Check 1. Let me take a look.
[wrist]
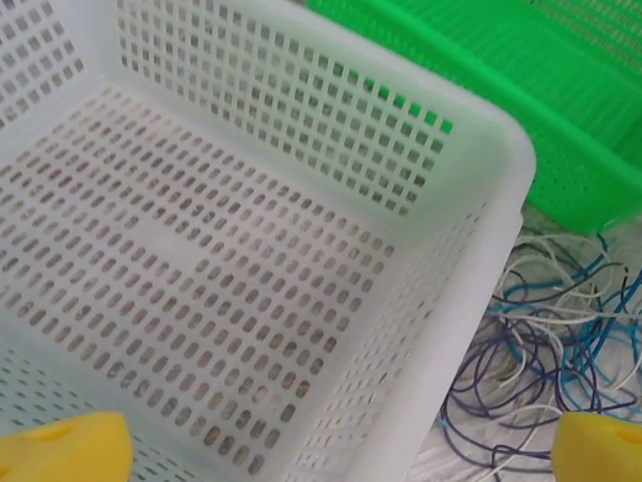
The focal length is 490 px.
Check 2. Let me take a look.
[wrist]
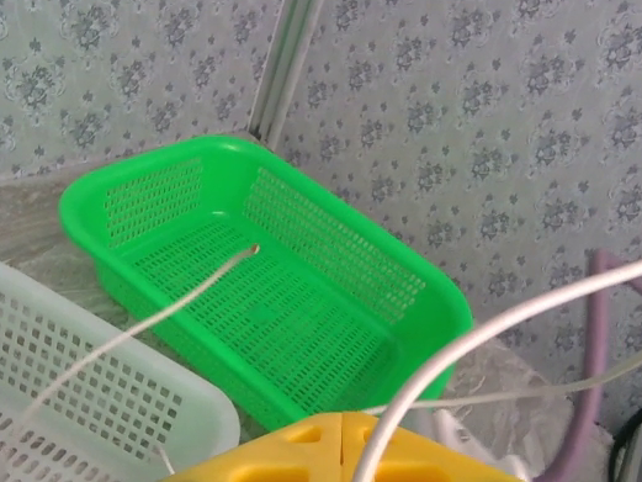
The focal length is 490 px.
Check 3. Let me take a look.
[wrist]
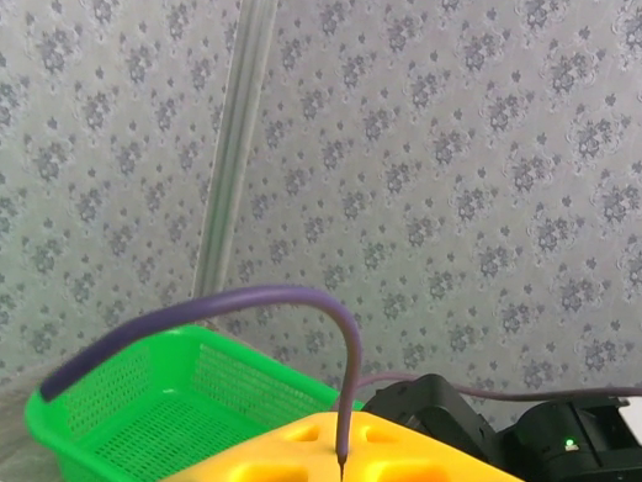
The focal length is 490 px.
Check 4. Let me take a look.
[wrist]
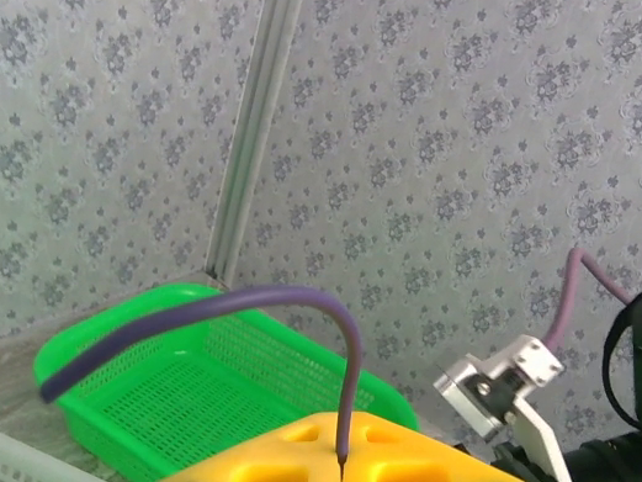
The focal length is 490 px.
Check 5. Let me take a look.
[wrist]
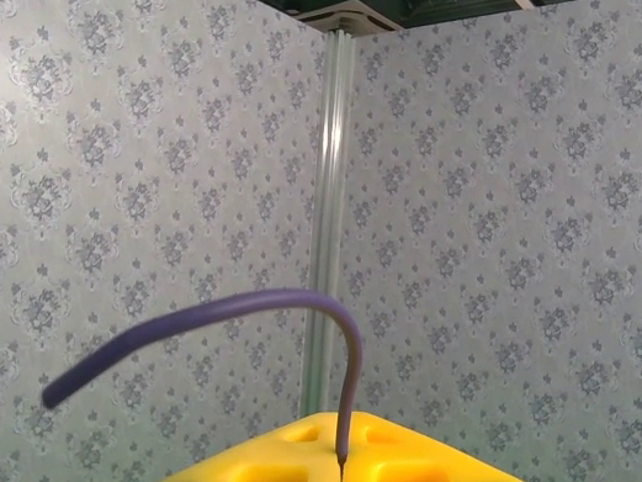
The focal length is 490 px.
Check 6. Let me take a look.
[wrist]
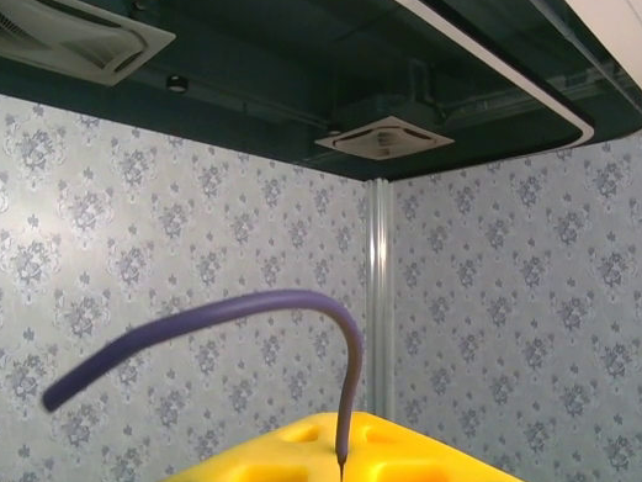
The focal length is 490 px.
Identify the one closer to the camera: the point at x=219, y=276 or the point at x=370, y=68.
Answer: point at x=219, y=276
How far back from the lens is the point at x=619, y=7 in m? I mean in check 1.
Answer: 0.431
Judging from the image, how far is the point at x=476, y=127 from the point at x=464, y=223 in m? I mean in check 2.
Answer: 0.137
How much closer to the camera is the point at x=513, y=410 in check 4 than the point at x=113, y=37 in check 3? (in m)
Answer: 0.385
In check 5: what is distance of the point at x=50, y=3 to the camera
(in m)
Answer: 0.534
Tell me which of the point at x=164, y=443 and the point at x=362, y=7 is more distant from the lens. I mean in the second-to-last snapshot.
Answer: point at x=362, y=7
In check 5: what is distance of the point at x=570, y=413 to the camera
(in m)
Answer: 0.668
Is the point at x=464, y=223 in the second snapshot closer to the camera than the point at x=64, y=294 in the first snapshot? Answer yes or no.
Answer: no
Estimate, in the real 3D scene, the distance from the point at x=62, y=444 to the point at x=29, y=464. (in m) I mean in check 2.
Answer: 0.024
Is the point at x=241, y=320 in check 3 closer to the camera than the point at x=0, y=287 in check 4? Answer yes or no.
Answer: no
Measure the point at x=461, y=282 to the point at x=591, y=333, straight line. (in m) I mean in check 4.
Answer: 0.182
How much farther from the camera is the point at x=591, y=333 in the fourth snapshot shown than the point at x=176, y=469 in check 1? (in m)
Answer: 0.388
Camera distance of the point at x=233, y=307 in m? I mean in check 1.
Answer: 0.297
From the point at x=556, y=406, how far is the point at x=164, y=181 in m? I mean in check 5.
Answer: 0.639
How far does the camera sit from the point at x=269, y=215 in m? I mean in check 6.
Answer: 0.801
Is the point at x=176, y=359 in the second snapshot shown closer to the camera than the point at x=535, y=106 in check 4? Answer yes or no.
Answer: yes
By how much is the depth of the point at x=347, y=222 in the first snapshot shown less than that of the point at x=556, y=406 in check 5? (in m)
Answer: 0.343
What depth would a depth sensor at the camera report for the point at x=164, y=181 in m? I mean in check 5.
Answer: 0.664
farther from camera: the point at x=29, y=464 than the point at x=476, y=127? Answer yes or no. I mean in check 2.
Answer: no
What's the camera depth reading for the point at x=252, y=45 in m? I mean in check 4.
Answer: 0.769
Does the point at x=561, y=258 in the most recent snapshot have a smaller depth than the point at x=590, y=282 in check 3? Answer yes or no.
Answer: no
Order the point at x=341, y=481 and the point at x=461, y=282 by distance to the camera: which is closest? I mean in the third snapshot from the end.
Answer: point at x=341, y=481
